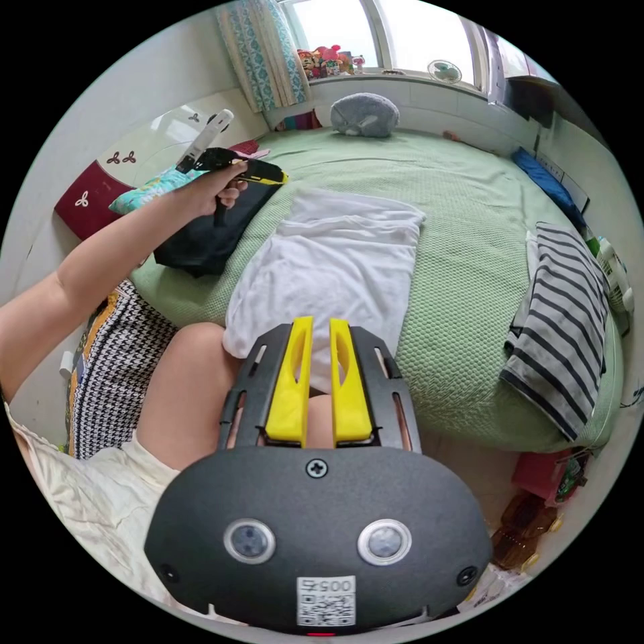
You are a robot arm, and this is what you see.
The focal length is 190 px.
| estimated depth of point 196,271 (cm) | 32 |
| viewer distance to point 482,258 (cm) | 23 |
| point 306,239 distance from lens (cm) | 30 |
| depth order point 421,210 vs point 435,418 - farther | point 421,210 |
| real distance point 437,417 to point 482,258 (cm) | 26 |
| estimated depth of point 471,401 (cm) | 18 |
